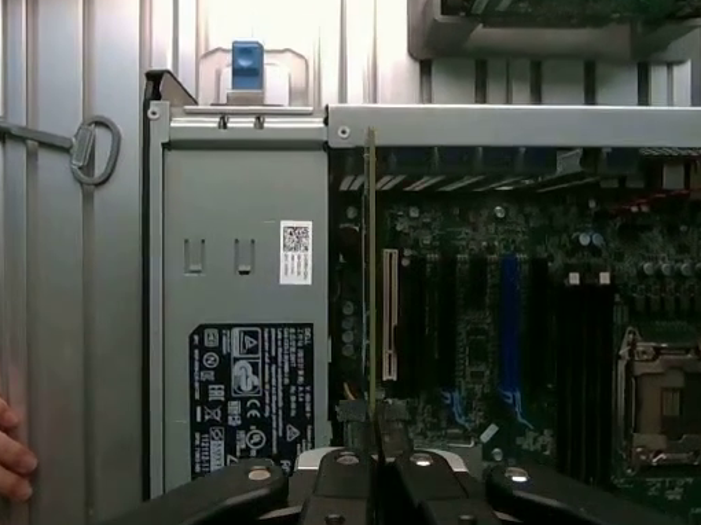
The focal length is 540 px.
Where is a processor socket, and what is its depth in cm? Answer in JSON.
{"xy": [671, 396], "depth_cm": 36.8}
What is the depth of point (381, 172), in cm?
26.2
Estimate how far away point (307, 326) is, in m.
0.219
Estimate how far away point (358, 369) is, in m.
0.361
